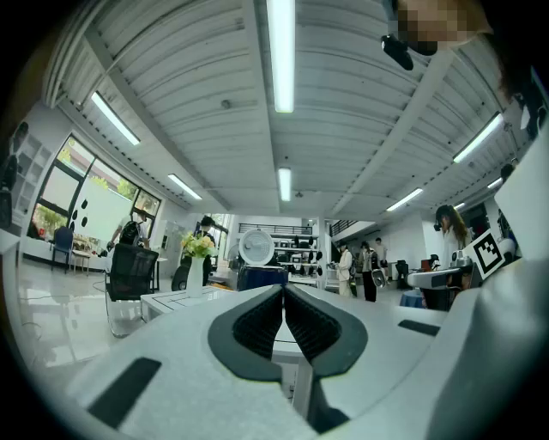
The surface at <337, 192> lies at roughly 11 ft from the camera.
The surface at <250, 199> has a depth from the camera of 13 ft.
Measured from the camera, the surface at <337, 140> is 6 ft away.
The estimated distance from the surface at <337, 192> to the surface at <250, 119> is 9 ft.
